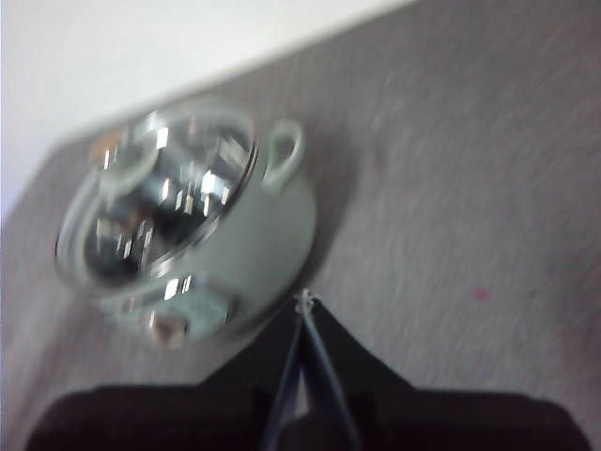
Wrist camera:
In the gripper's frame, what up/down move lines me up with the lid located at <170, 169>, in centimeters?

Down by 4.3 cm

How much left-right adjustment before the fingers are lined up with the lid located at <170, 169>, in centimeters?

Left by 15.3 cm

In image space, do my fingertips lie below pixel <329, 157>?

Yes

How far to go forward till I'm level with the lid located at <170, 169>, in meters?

0.351 m

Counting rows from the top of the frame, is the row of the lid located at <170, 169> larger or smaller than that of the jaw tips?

Smaller

